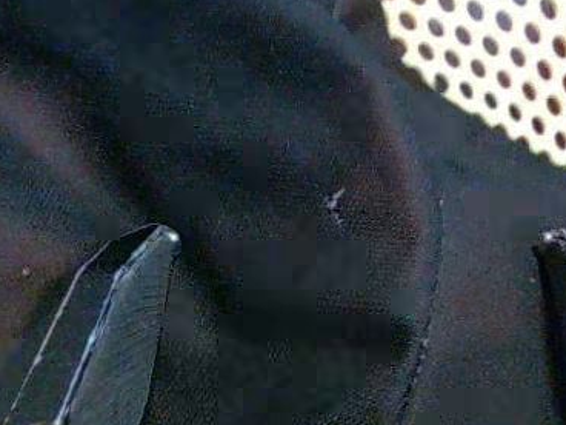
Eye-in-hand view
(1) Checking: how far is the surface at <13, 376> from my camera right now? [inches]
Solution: 2.8 inches, roughly.
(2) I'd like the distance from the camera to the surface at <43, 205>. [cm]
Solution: It's 10.4 centimeters away.
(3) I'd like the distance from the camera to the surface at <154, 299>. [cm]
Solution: 9.6 centimeters, roughly.
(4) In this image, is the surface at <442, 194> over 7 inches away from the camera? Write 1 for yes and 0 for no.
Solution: 0
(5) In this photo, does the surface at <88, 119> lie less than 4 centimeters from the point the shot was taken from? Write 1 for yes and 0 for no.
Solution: 0
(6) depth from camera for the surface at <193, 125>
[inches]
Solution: About 4.0 inches from the camera.
